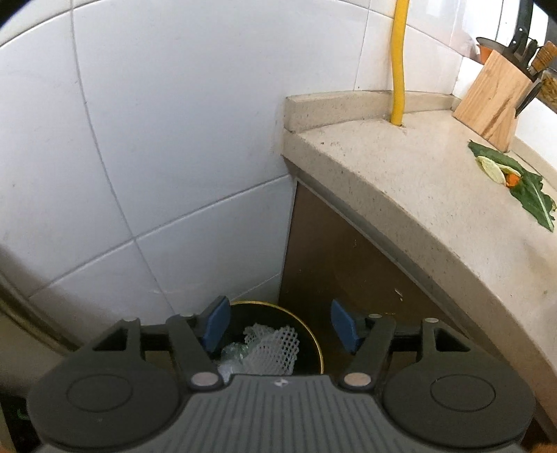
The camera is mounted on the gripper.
the black bin at (x=313, y=343) camera distance = 15.7 inches
dist the counter at (x=400, y=194) to the black bin at (x=313, y=343) = 11.0 inches
shallower of the spot at (x=445, y=104) and the counter at (x=400, y=194) = the counter at (x=400, y=194)
the spot at (x=351, y=26) depth value = 9.1 inches
depth reading for the tiled wall at (x=174, y=139) = 8.7 inches
